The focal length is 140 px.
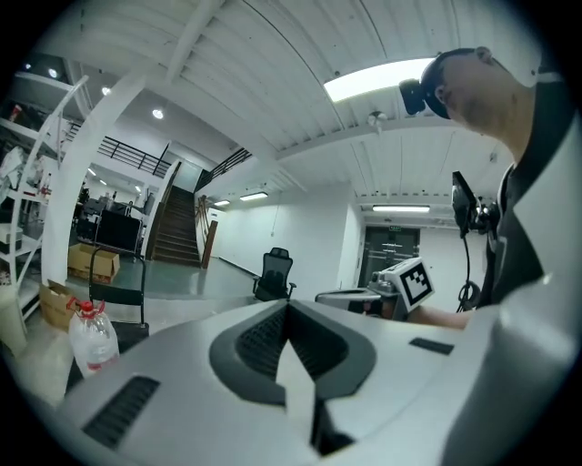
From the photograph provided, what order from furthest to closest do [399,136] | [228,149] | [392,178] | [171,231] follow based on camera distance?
[228,149] > [171,231] > [392,178] > [399,136]

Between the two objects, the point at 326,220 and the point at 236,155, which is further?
the point at 236,155

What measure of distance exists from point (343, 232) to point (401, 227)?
8.377 feet

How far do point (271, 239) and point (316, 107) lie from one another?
3.03 metres

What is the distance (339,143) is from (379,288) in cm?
196.1

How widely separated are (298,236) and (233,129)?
2.42 meters

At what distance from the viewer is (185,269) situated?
258.3 centimetres

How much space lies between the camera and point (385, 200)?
281.0cm

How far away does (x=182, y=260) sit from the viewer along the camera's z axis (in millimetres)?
2877

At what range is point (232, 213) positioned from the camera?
17.632 feet

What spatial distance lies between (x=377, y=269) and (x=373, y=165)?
3539 millimetres

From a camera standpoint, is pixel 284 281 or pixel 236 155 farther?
pixel 236 155

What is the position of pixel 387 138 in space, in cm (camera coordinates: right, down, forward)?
(135.2, -130.0, 141.1)

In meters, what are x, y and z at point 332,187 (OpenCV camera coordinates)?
(0.974, -1.028, 2.897)

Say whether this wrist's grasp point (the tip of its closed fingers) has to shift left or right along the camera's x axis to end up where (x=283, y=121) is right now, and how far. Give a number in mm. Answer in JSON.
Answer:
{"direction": "left", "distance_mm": 80}

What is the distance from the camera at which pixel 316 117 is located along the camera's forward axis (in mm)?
1445

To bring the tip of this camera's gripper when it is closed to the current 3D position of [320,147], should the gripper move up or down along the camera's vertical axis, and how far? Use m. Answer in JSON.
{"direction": "up", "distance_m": 1.285}

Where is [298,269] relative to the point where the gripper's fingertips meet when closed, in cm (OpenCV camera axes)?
(21.5, 72.7, 283.1)

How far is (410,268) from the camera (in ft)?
0.56

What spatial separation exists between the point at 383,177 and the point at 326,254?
6.149 ft

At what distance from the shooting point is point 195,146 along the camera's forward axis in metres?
5.30

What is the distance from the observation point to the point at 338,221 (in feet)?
8.71

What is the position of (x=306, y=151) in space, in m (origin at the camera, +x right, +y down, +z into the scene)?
(0.278, -1.249, 1.888)

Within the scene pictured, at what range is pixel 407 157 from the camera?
156.8 centimetres

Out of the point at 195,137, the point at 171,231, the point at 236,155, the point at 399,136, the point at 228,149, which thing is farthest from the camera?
the point at 228,149

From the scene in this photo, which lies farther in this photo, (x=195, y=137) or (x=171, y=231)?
(x=195, y=137)

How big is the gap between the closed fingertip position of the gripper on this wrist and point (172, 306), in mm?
1999
